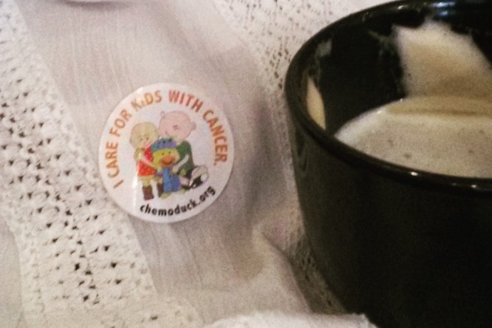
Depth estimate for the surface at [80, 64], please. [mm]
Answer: The surface at [80, 64] sits 342 mm from the camera.
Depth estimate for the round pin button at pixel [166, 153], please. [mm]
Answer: The round pin button at pixel [166, 153] sits 337 mm from the camera.
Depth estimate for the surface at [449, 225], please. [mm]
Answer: The surface at [449, 225] sits 249 mm from the camera.
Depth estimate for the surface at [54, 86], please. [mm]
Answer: The surface at [54, 86] sits 336 mm from the camera.
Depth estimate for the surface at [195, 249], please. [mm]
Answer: The surface at [195, 249] sits 333 mm from the camera.
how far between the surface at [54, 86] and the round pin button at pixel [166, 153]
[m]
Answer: The segment joining the surface at [54, 86] and the round pin button at pixel [166, 153] has a length of 0.046 m.
